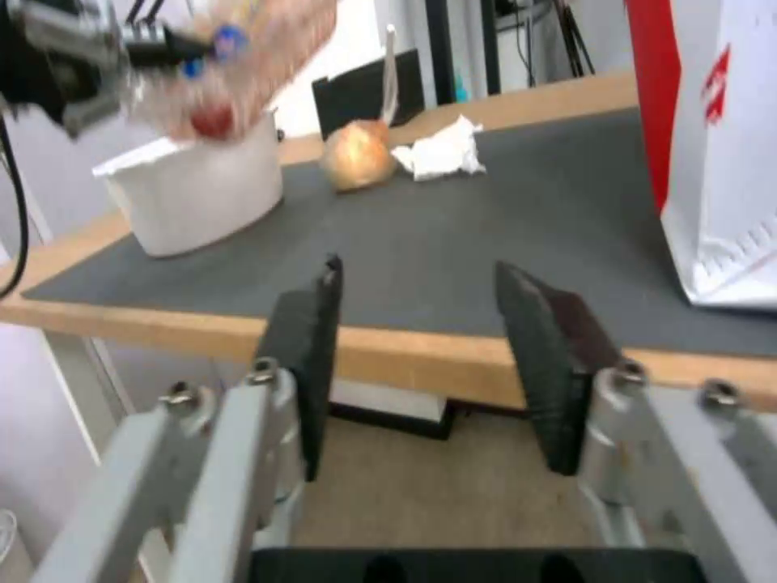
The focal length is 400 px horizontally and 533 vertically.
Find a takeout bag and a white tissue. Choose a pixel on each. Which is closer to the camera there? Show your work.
Takeout bag: at (705, 55), depth ≈ 17.2 cm
White tissue: at (446, 152), depth ≈ 45.0 cm
Compare the depths: 17.2 < 45.0
Answer: takeout bag
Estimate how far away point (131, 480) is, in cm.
6.3
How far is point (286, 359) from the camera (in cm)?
8.7
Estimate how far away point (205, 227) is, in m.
0.466
